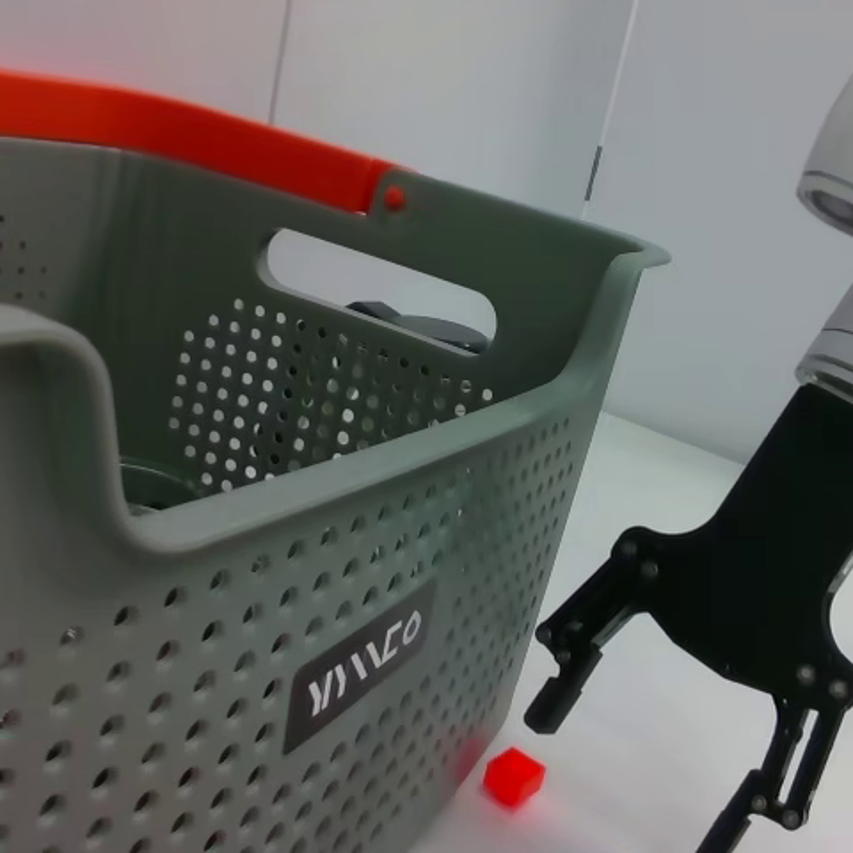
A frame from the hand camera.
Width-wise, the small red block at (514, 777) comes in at 2 centimeters.
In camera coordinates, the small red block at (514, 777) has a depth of 38 centimeters.
